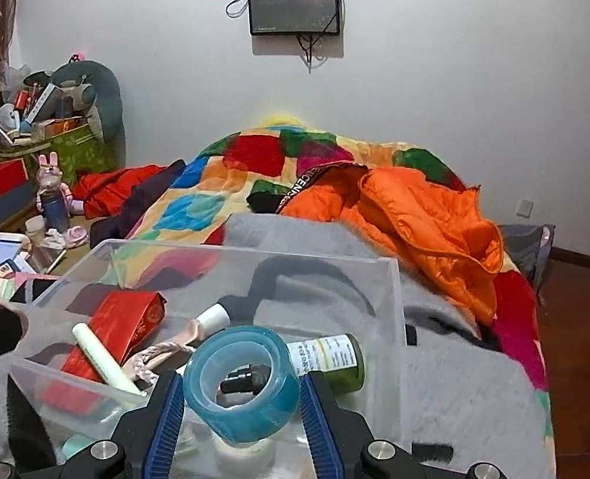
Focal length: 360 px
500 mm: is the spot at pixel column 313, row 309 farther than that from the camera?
no
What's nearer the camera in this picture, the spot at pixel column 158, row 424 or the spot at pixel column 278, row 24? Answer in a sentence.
Looking at the spot at pixel column 158, row 424 and the spot at pixel column 278, row 24, what sits nearer the lens is the spot at pixel column 158, row 424.
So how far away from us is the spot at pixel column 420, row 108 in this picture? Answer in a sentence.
Along the camera's viewing axis, the spot at pixel column 420, row 108 is 1580 mm out.
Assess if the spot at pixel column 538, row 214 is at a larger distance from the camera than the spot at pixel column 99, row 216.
yes
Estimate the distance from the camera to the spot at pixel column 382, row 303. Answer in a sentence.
The distance from the camera to the spot at pixel column 382, row 303 comes out to 275 mm.
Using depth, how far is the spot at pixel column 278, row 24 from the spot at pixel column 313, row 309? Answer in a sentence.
A string stretched from the spot at pixel column 278, row 24 to the spot at pixel column 313, row 309 would measure 1526 mm.
